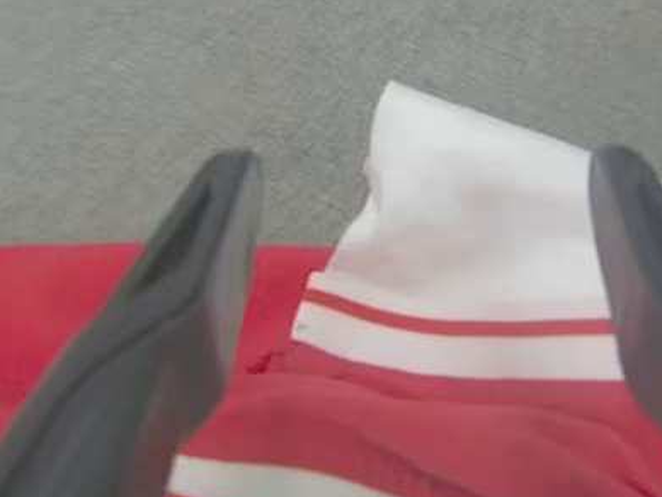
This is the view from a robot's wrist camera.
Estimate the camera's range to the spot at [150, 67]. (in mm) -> 313 millimeters
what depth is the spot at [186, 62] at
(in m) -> 0.313 meters
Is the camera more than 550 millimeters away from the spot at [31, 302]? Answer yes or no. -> No
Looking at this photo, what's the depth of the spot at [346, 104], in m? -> 0.292 meters
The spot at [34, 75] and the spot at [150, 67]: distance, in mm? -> 43 millimeters
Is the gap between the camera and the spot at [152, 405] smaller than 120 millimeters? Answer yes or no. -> Yes
